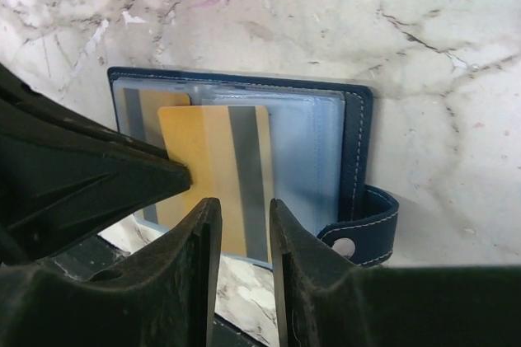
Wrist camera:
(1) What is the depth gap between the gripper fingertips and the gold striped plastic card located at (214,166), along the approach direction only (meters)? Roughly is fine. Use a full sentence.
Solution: Projected onto the approach axis, the distance from the fingertips to the gold striped plastic card located at (214,166) comes to 0.03 m.
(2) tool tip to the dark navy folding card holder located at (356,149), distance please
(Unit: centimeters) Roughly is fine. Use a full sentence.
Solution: The dark navy folding card holder located at (356,149) lies roughly 5 cm from the fingertips.
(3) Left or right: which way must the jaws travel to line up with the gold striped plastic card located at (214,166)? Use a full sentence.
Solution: To center on the gold striped plastic card located at (214,166), the arm must translate left.
